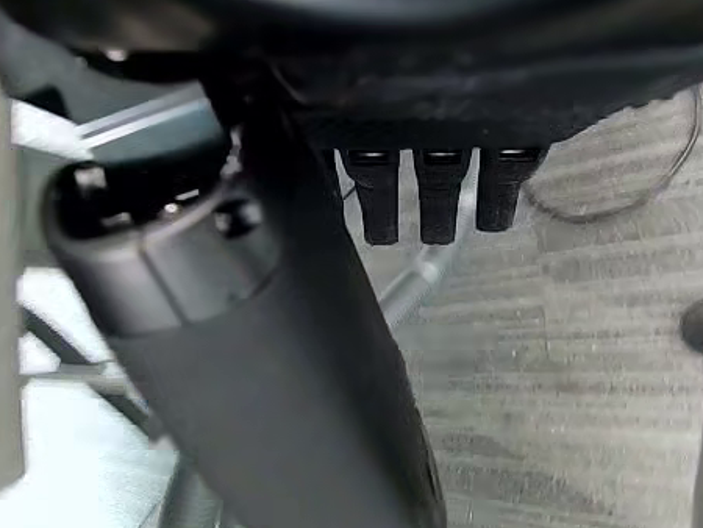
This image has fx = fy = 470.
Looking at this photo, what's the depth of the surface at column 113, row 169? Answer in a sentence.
From the look of it, the surface at column 113, row 169 is 5.7 centimeters from the camera.
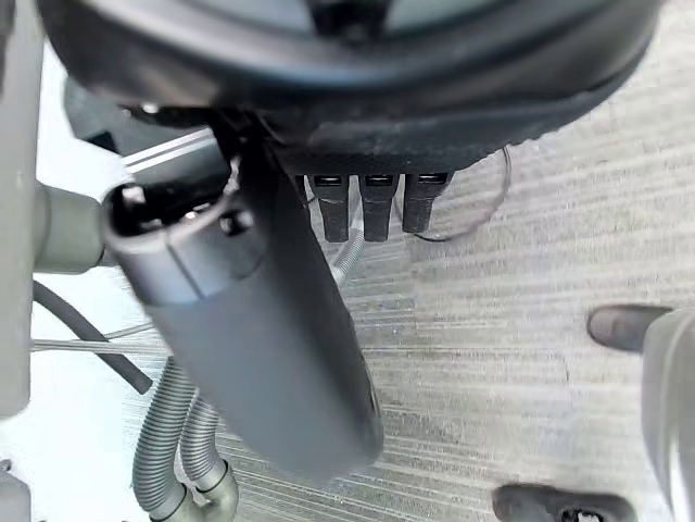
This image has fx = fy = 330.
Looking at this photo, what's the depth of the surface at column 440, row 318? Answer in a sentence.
From the look of it, the surface at column 440, row 318 is 62.6 centimeters from the camera.
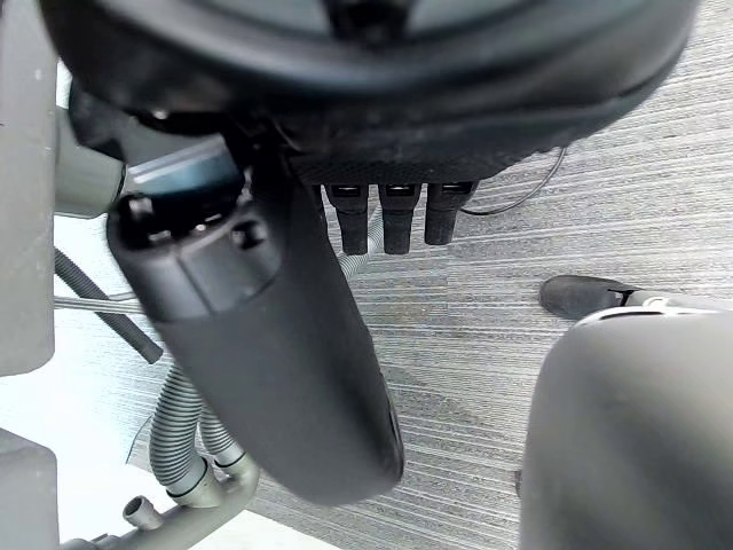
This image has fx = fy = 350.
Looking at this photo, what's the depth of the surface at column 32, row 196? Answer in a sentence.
From the look of it, the surface at column 32, row 196 is 16.2 centimeters from the camera.
